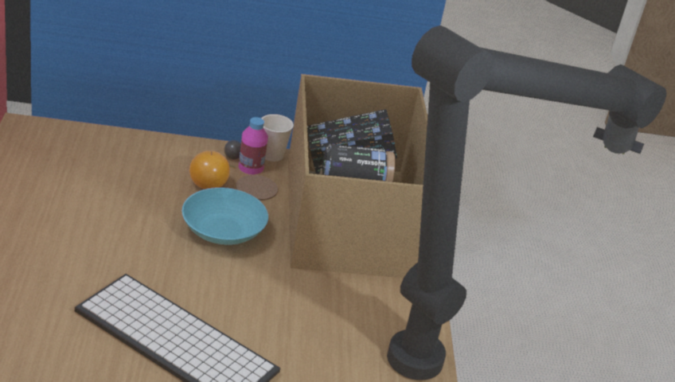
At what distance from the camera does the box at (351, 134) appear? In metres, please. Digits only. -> 2.19
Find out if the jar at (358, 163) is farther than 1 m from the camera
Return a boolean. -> True
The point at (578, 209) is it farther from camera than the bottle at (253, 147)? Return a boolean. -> True
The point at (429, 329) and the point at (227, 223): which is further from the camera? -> point at (227, 223)
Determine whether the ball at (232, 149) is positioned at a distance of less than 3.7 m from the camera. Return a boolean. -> True
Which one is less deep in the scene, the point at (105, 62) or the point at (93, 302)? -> point at (93, 302)
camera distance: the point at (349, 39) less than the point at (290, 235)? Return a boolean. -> False
